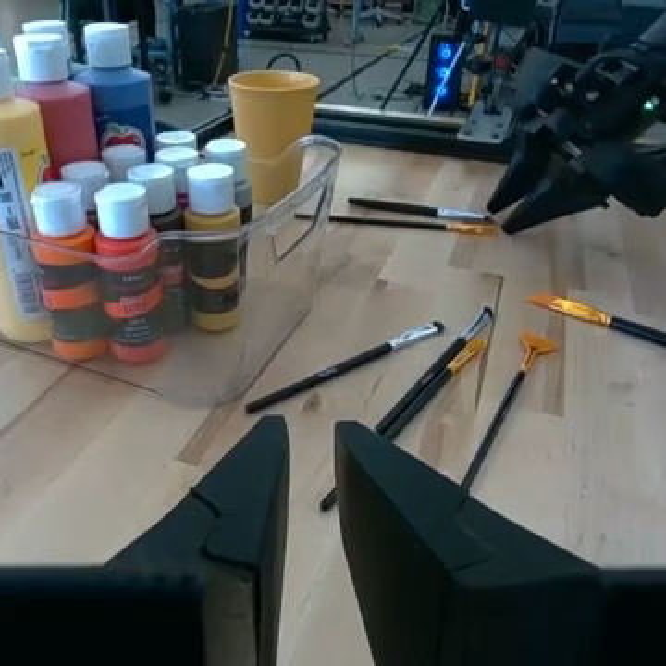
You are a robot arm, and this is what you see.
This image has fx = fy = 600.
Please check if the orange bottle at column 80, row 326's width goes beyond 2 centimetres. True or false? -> true
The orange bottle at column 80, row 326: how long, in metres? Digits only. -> 0.102
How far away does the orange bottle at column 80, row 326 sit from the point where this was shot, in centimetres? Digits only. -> 34.6
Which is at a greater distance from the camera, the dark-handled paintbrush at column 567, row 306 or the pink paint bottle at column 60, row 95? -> dark-handled paintbrush
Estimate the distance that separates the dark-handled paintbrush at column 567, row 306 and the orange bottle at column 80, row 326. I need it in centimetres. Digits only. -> 32.8
